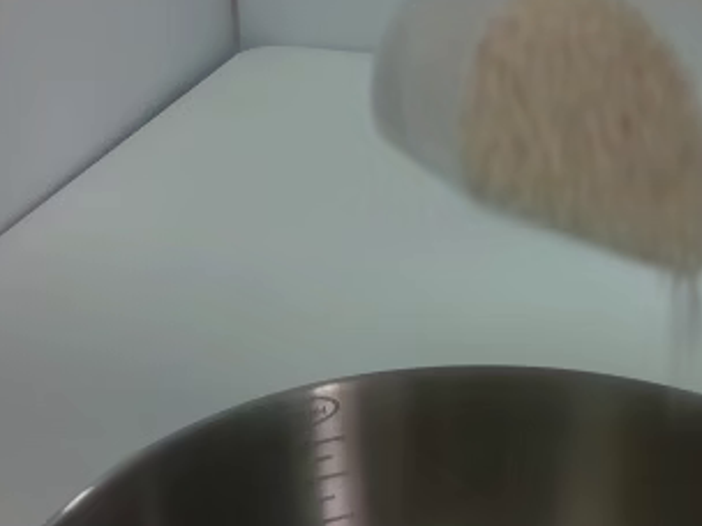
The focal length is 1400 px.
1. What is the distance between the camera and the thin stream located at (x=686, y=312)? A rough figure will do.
Roughly 57 cm
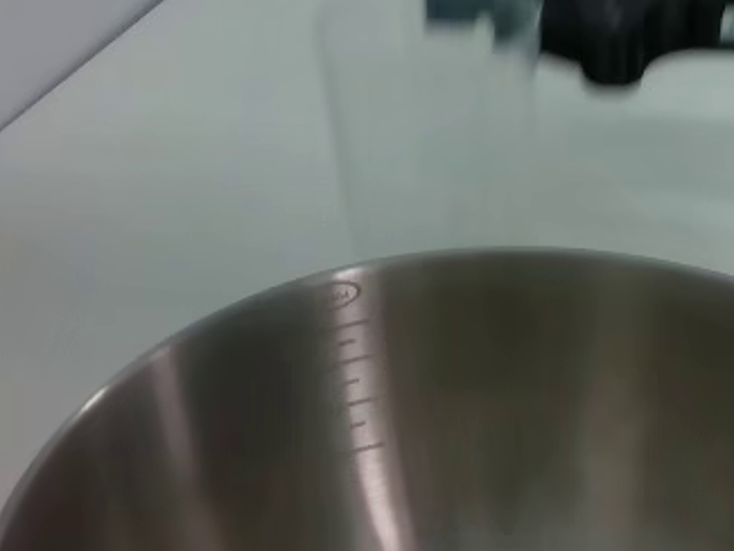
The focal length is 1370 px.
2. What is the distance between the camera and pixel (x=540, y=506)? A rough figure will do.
Roughly 38 cm
